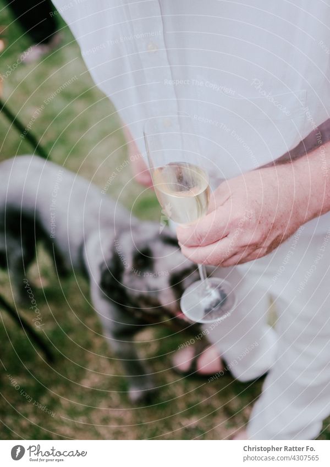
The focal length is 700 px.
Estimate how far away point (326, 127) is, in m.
0.674
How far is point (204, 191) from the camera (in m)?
0.634
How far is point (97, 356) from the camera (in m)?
0.892
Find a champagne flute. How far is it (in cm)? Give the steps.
Pixel: (185, 205)
Edges: (165, 116), (213, 320)
Size in the image = √((213 − 165)² + (320 − 116)²) = 210 px
True size ≈ 19.5 cm
Distance from the camera = focal length × true size / size in the image = 700 × 19.5 / 210 = 65.0 cm
